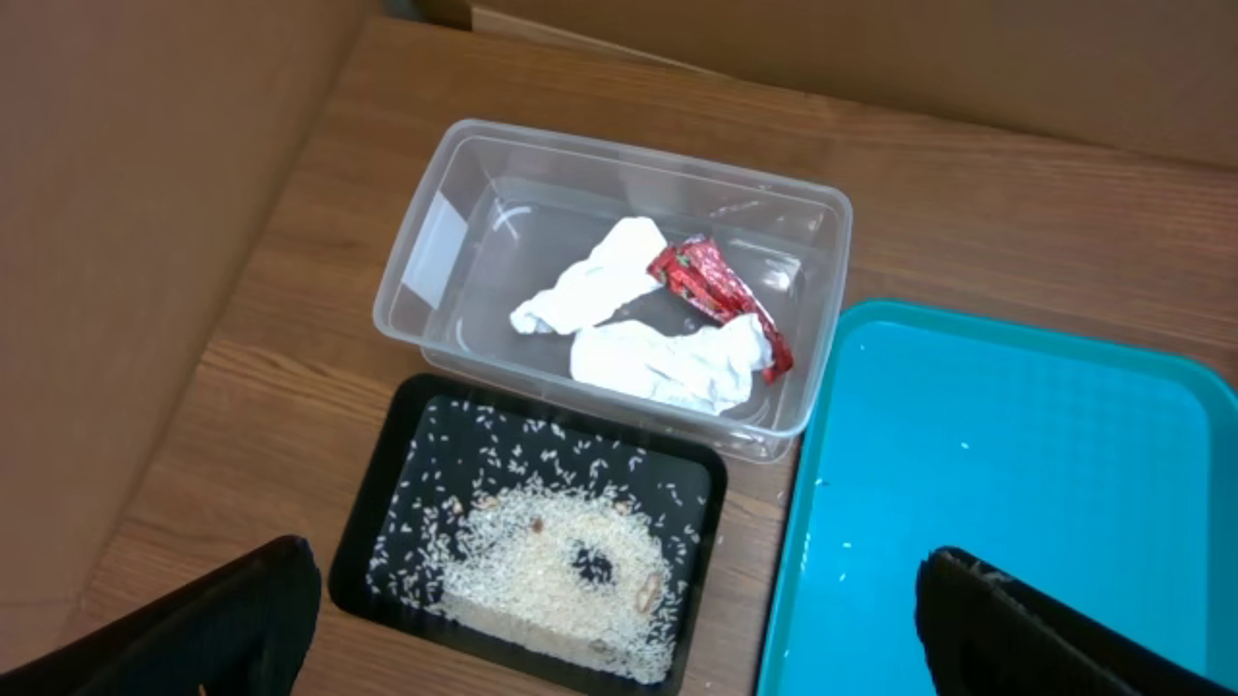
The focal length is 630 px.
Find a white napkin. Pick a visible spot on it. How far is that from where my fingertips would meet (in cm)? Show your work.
Where the fingertips would meet: at (615, 571), depth ≈ 9.5 cm
White napkin: at (604, 281), depth ≈ 51.6 cm
Forward = object depth − fingertip depth = 51.6 − 9.5 = 42.1 cm
Right of the fingertips ≈ -1.4 cm
Down from the fingertips ≈ -8.9 cm
Distance = √(forward² + right² + down²) = √(42.1² + (-1.4)² + (-8.9)²) = 43.1 cm
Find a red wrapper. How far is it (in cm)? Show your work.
Location: (689, 267)
Opposite edges: (670, 246), (791, 359)
Size in the image = √((791 − 670)² + (359 − 246)²) = 166 px
True size ≈ 13.2 cm
Depth = focal length × true size / size in the image = 630 × 13.2 / 166 = 50.1 cm
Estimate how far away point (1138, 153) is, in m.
0.543
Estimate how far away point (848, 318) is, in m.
0.509
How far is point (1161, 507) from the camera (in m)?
0.457
